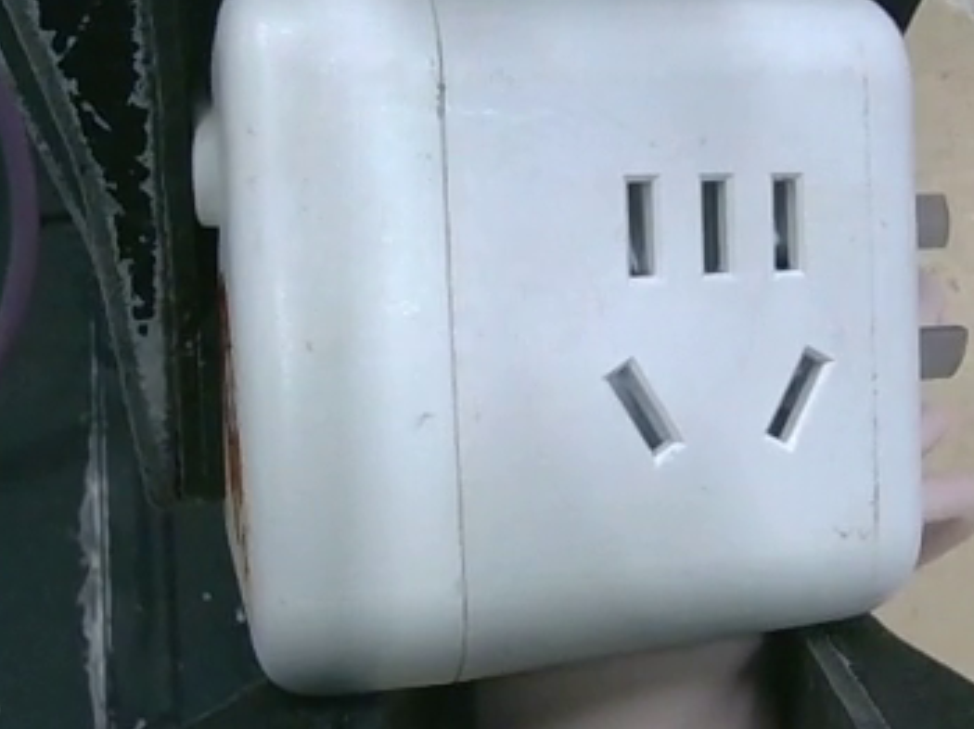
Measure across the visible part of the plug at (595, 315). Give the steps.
Actual span ≈ 5.6 cm
Edge pixels: (228, 334), (914, 299)
Span in the image = sqrt((914 - 228)^2 + (334 - 299)^2) = 687 px
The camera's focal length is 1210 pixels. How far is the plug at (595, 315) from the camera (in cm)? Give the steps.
Depth = focal length * actual span / span in the image = 1210 * 5.6 / 687 = 9.9 cm
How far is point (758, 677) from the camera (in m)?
0.11
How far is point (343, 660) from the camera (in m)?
0.09
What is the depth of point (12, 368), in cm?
38.6
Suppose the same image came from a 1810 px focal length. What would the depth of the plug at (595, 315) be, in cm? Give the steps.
Depth = focal length * actual span / span in the image = 1810 * 5.6 / 687 = 14.8 cm
